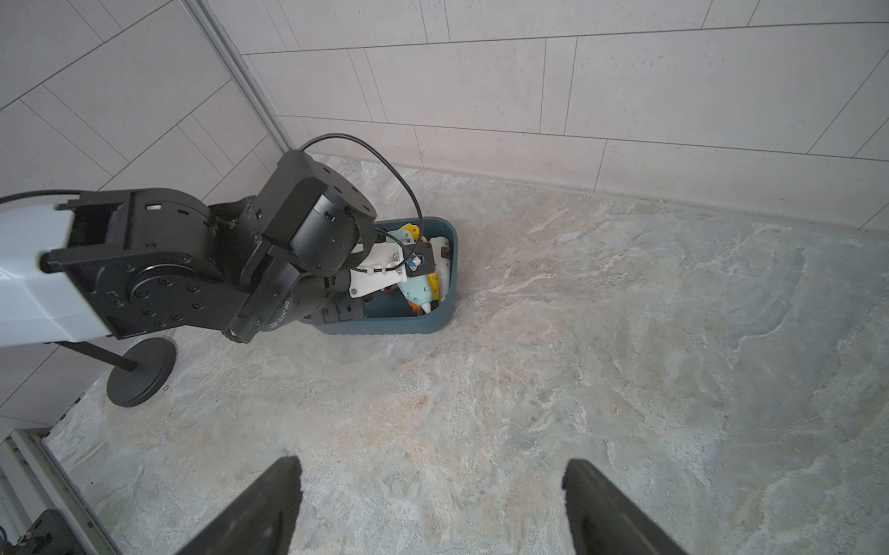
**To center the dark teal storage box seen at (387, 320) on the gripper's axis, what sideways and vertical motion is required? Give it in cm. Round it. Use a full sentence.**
The in-plane displacement from the gripper axis to the dark teal storage box seen at (387, 320) amounts to 6 cm to the left and 13 cm down.

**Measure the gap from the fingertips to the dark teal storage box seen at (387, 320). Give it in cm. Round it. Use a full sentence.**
The dark teal storage box seen at (387, 320) lies roughly 32 cm from the fingertips.

